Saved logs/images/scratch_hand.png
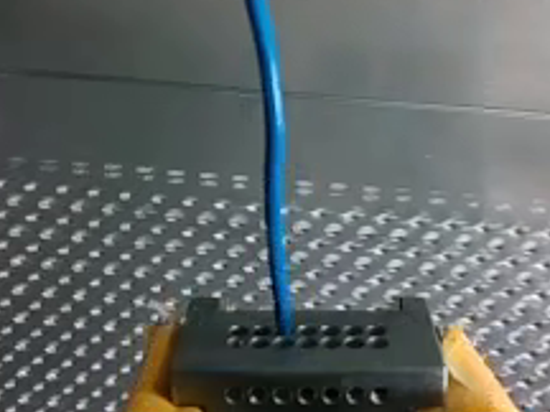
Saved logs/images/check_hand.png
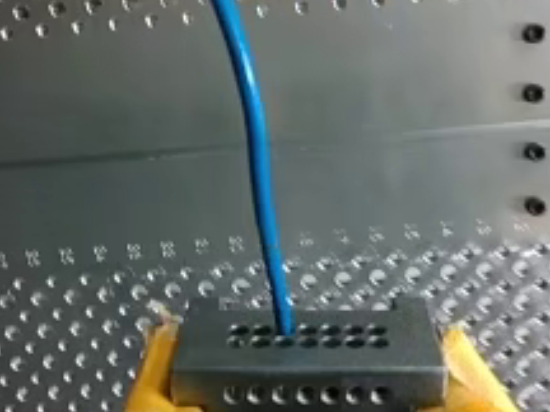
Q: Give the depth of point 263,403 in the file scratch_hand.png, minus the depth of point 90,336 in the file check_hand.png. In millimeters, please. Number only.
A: -345
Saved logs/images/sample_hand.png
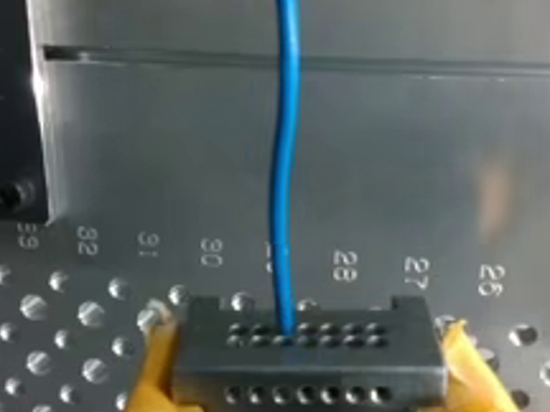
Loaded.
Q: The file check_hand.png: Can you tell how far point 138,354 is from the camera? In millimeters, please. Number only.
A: 457
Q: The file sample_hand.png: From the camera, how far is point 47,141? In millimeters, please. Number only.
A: 225
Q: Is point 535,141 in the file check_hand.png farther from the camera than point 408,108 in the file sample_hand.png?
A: yes
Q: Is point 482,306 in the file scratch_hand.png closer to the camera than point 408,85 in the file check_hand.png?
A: no
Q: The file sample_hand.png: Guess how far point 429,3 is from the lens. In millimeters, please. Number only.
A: 190
